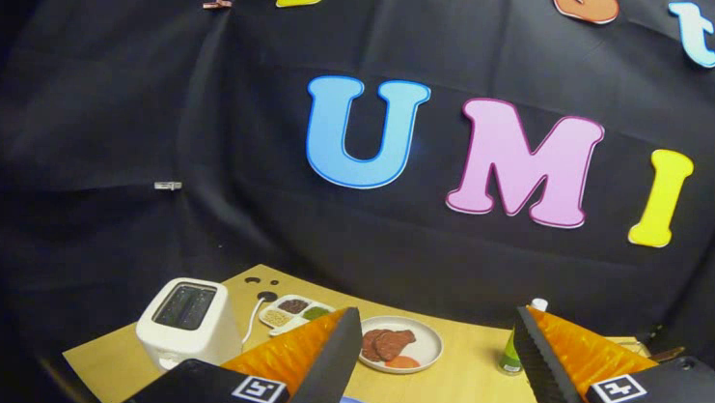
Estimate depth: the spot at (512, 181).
66 cm
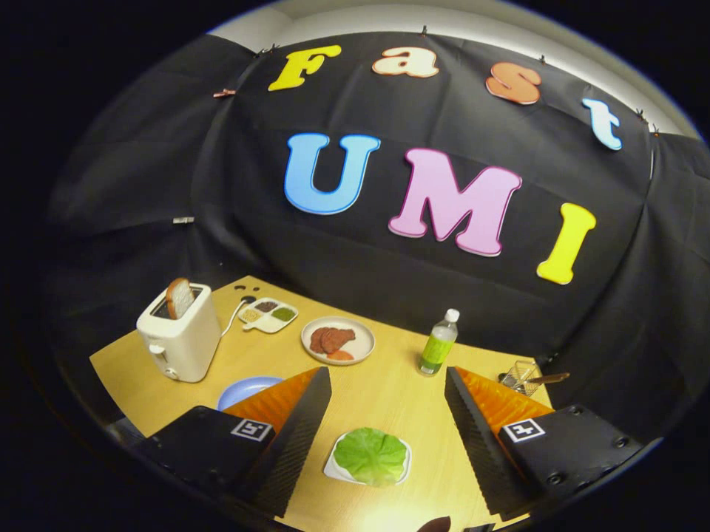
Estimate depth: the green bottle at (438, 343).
50 cm
